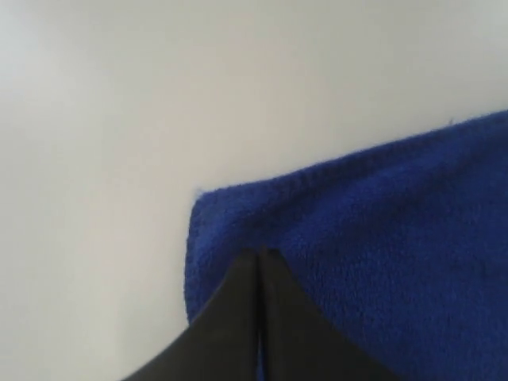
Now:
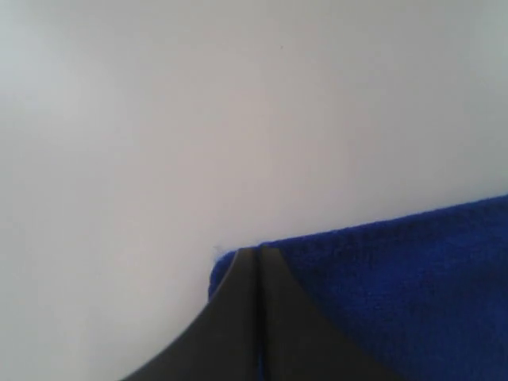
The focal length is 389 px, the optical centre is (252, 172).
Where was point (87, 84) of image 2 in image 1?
[67, 42]
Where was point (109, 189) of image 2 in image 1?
[89, 132]
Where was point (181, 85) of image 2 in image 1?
[150, 42]
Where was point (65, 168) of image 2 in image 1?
[49, 115]
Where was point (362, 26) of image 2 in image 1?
out of view
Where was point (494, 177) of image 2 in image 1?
[414, 118]
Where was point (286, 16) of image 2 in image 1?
out of view
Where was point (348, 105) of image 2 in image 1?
[295, 60]
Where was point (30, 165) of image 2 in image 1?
[18, 112]
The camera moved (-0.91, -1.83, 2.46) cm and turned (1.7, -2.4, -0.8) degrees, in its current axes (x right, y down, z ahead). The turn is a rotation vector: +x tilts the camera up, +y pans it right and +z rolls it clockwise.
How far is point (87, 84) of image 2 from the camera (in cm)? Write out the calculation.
In image 1: (67, 42)
Lens distortion: small
With the camera's turn undone = (67, 42) rotated by (-1.7, 2.4, 0.8) degrees = (90, 55)
Parallax in y = 55 - 84 = -29 px
Pixels from centre = 55 - 172 = -117 px
Depth = (focal length * move down - pixels from centre * move ahead) / parallax = (389 * (-1.83) - (-117) * 2.46) / (-29) = (-711.87 - (-287.82)) / (-29) = -424.05 / (-29) = 14.6 cm
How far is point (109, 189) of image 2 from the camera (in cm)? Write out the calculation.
In image 1: (89, 132)
Lens distortion: small
With the camera's turn undone = (89, 132) rotated by (-1.7, 2.4, 0.8) degrees = (109, 142)
Parallax in y = 142 - 189 = -47 px
Pixels from centre = 142 - 172 = -30 px
Depth = (focal length * move down - pixels from centre * move ahead) / parallax = (389 * (-1.83) - (-30) * 2.46) / (-47) = (-711.87 - (-73.8)) / (-47) = -638.07 / (-47) = 13.6 cm
